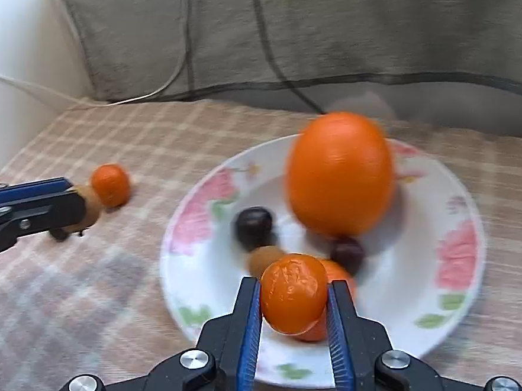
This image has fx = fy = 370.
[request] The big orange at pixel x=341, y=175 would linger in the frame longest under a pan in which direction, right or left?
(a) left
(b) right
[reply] b
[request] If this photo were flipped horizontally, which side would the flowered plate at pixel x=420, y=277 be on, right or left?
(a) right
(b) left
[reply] b
